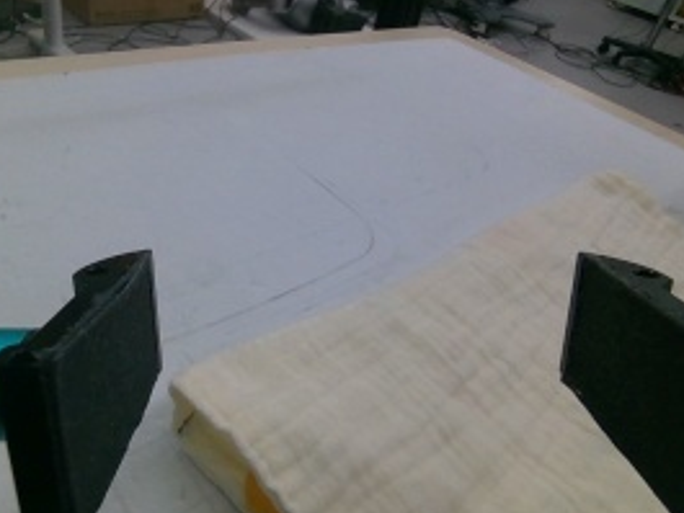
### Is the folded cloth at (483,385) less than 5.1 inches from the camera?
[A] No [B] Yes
A

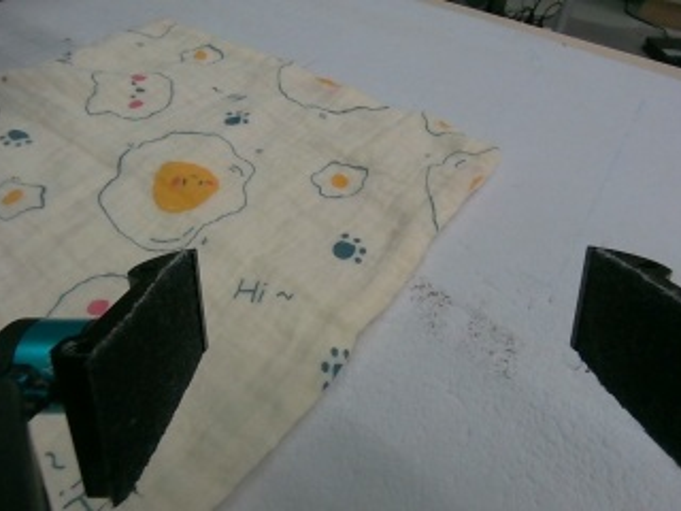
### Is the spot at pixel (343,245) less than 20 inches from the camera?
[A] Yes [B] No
A

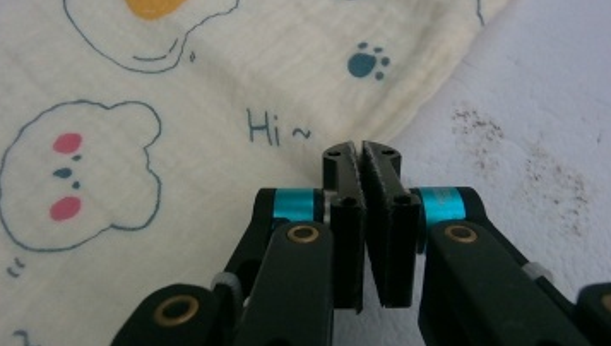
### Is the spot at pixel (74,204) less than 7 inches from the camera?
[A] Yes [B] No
A

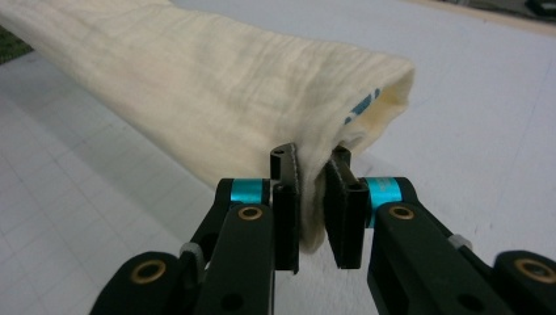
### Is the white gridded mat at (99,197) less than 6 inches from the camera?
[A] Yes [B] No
B

